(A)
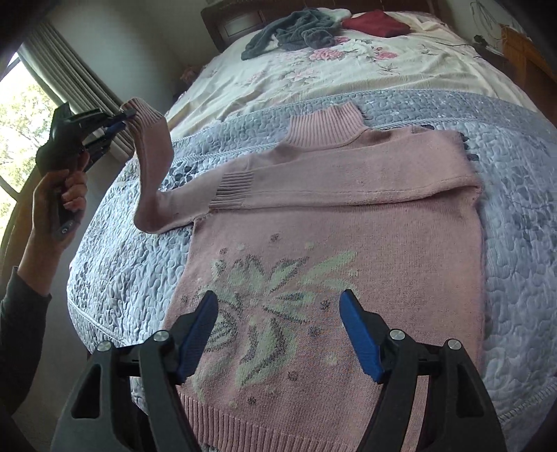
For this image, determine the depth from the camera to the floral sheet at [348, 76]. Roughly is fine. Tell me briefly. The floral sheet at [348, 76] sits about 19 in away.
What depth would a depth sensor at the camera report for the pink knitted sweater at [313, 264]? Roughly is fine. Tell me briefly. Somewhere near 10 in.
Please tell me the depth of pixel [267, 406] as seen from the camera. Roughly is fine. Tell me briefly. That's 7 in.
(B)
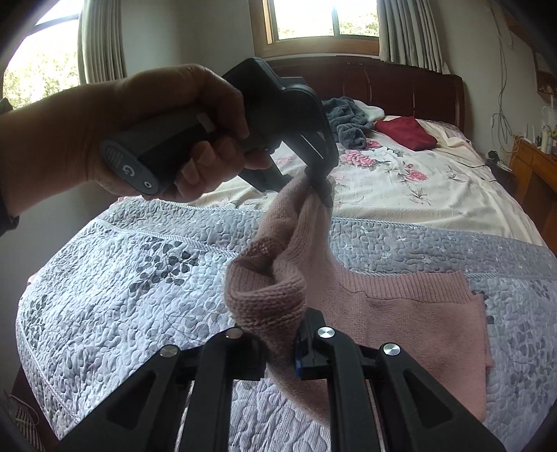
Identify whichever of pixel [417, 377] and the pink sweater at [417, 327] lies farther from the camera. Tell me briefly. That would be the pink sweater at [417, 327].
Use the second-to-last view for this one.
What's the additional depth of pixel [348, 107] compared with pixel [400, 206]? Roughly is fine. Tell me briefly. Pixel [348, 107] is farther by 6 in.
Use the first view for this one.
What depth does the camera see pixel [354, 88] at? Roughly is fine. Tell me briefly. Maybe 17 in.
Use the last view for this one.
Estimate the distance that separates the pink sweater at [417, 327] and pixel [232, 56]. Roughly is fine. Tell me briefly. I'd say 85 in.
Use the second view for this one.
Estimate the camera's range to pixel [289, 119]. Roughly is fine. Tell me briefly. Maybe 6 in.
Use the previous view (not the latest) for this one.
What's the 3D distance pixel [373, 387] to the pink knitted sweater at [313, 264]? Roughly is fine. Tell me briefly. They're about 6 in apart.
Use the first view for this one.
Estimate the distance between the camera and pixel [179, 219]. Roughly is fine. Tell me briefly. 16 in, roughly.
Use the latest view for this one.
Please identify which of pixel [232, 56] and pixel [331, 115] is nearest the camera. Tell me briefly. That's pixel [331, 115].
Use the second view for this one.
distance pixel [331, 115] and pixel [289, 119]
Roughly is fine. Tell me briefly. That's roughly 42 in.
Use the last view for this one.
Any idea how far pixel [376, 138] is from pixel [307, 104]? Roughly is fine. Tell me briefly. Somewhere around 40 in.
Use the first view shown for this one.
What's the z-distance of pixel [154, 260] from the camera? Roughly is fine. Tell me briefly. Roughly 15 in from the viewpoint.
